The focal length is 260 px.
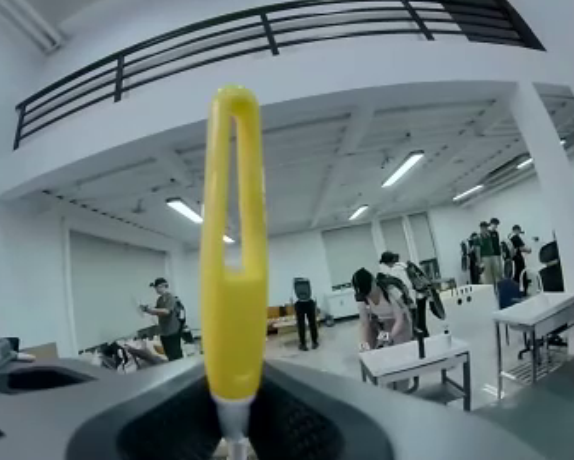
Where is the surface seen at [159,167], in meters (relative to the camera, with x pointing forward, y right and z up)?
(2.669, -1.446, 0.725)

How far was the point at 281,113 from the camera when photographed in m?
1.850

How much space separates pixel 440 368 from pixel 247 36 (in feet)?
9.995

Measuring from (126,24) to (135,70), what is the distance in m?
1.032

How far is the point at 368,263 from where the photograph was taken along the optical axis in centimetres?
540.0

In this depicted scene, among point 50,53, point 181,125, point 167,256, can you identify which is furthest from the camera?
point 167,256

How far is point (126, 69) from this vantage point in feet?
6.668

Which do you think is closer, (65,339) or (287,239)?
(65,339)

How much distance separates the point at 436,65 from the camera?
1.790 metres

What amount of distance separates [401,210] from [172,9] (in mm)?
5429

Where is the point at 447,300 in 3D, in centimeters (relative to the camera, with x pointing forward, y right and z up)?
(401.2, 271.0, -116.0)

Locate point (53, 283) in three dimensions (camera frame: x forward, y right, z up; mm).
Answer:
(2458, -2963, -703)

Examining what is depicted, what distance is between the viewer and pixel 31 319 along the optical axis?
78.62 inches

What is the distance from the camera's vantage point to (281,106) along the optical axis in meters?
1.778

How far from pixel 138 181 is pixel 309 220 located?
134.00 inches

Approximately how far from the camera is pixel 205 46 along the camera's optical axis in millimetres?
2047

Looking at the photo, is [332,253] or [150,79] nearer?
[150,79]

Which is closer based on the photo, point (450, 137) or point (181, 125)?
point (181, 125)

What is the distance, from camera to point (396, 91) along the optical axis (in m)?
1.824

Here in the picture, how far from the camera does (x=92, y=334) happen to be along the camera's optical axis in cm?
302.1

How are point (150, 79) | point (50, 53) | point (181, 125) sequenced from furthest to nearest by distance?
1. point (50, 53)
2. point (150, 79)
3. point (181, 125)

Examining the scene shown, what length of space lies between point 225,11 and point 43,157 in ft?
7.891

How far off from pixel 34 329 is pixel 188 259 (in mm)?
3305
